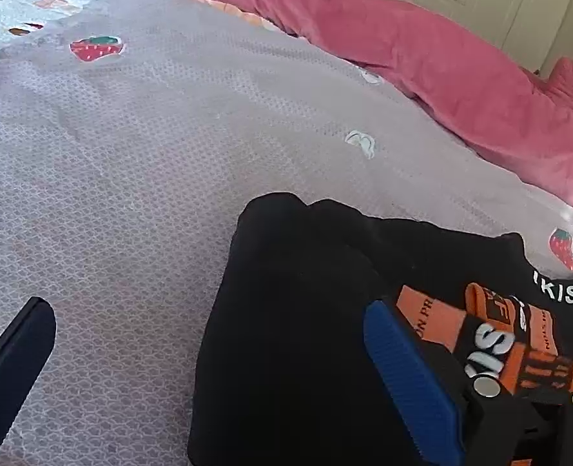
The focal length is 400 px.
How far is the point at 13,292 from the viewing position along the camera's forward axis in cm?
14.8

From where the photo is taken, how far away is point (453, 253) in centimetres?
29.2

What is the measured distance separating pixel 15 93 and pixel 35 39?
0.12 m

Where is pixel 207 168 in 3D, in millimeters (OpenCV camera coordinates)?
(-53, -44, 262)

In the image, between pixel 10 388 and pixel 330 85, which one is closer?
pixel 10 388

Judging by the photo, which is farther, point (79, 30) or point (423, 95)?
point (423, 95)

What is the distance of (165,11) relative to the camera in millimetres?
439

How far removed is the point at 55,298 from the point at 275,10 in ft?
1.93

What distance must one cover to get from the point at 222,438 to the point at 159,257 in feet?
0.34

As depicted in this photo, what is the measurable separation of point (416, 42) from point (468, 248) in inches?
15.48

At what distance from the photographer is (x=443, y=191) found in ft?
1.25

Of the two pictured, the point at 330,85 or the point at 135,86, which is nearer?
the point at 135,86

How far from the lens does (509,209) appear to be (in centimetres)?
42.3

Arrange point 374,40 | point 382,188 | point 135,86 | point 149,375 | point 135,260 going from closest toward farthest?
point 149,375 < point 135,260 < point 135,86 < point 382,188 < point 374,40

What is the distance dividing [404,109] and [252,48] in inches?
8.37

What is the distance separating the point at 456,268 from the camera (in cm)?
28.3

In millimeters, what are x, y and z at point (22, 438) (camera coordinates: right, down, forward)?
(-92, 80, 108)

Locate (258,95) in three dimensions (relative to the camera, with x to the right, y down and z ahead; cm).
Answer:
(-2.4, -12.9, 35.8)

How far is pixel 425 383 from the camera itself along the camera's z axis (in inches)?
3.12

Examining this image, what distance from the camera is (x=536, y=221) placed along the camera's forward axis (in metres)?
0.44

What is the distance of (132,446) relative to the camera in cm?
12.7

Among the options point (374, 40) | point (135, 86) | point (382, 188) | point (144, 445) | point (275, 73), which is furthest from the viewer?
point (374, 40)

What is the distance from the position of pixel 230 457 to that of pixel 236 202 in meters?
0.16
